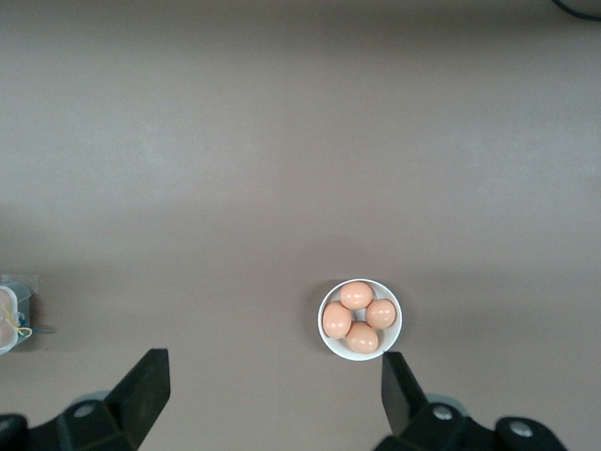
Input: 0.073 m wide hole, the tan egg at (362, 337) pass or not
Write 1 for yes and 0 for no.
Output: 1
Input: What is the distance between the camera and the tan egg at (362, 337)? I need it in meters.
Output: Somewhere near 0.509 m.
Input: Tell me how far into the scene the white bowl at (387, 337) sits, measured from the camera. I need it in meters.
Output: The white bowl at (387, 337) sits about 0.524 m away.
